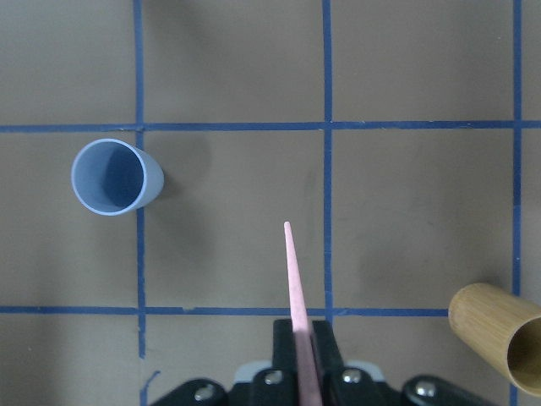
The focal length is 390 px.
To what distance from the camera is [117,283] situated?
1.692 ft

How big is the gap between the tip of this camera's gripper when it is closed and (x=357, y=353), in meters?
0.385

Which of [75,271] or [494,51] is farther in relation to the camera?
[75,271]

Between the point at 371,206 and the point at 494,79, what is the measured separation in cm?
22.0

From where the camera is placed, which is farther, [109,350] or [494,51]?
[109,350]

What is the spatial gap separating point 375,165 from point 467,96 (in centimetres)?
14.2

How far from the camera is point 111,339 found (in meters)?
0.519

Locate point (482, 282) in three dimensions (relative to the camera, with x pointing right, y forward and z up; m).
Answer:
(0.263, 0.495, -0.103)

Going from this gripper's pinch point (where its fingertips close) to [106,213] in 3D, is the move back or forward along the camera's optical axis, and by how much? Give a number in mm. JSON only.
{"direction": "forward", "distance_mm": 248}

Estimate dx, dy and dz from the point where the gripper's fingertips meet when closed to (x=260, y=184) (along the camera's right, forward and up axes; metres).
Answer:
(-0.029, 0.343, 0.080)

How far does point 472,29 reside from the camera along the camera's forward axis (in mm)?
484

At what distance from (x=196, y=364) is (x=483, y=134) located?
0.473 m

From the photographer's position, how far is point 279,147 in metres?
0.499

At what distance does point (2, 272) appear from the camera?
522 mm

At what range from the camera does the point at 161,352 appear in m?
0.517

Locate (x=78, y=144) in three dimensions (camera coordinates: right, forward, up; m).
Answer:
(-0.258, 0.511, 0.074)

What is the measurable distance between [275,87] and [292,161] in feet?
0.317

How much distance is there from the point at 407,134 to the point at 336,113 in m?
0.093

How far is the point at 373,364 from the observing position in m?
0.506

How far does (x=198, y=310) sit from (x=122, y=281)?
4.25 inches

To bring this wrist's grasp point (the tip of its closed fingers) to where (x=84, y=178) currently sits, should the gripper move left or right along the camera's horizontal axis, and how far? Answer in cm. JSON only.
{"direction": "left", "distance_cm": 21.9}

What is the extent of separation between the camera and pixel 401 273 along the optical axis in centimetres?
50.0

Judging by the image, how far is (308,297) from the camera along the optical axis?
19.90 inches

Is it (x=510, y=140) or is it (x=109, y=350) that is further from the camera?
(x=109, y=350)

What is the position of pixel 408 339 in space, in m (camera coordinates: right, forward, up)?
(0.172, 0.503, -0.179)
